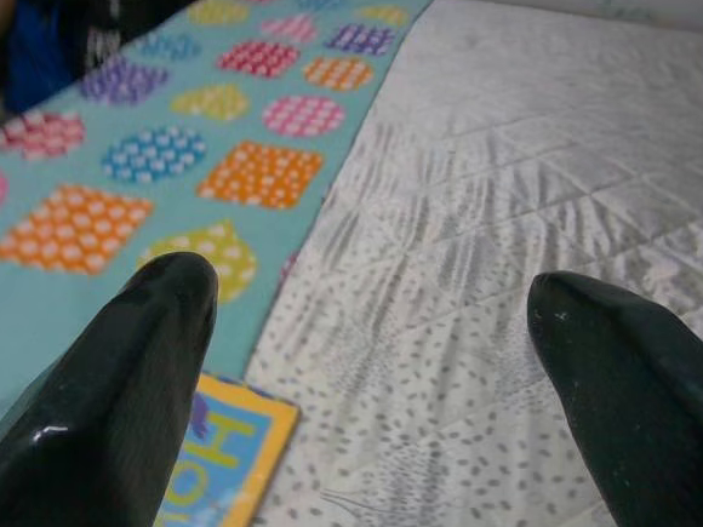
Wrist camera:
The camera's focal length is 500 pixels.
please estimate depth for the spot at pixel (661, 204)
(Unit: centimeters)
64.8 cm
please estimate depth for the spot at pixel (293, 353)
(Unit: centimeters)
44.9 cm
please estimate depth for the spot at pixel (618, 210)
(Unit: centimeters)
63.1 cm
please estimate depth for the spot at pixel (434, 201)
(Unit: centimeters)
62.3 cm
